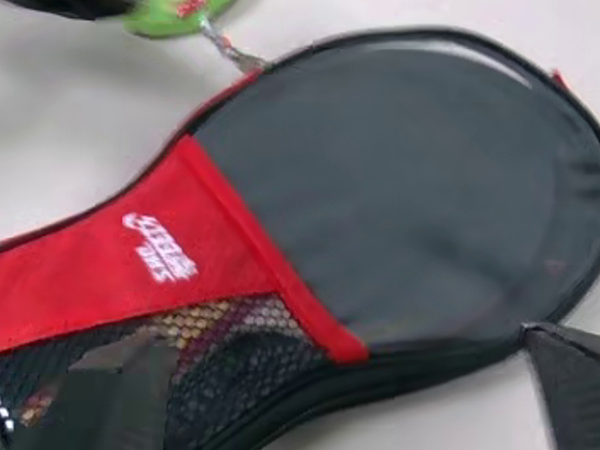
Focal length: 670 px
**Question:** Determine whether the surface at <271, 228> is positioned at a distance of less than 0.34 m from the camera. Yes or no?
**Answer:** Yes.

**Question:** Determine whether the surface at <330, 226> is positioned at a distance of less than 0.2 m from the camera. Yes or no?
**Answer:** No.

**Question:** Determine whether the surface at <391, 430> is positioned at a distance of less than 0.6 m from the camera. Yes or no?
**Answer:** Yes.

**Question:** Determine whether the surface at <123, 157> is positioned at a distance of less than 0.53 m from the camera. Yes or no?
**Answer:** Yes.

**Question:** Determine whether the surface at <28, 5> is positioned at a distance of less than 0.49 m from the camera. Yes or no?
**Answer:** Yes.

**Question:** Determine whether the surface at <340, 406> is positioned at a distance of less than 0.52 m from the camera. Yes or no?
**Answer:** Yes.

